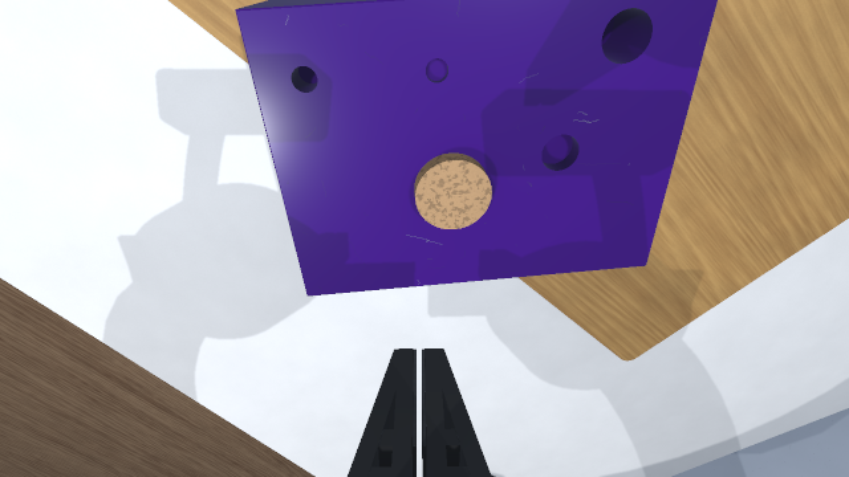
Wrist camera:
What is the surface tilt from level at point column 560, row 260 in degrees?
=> 0
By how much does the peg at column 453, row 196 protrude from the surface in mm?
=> 8
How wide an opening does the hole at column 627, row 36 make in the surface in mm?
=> 18
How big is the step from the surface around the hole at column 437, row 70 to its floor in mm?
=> 4
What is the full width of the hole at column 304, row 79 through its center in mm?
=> 9
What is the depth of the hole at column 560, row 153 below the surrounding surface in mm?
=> 7
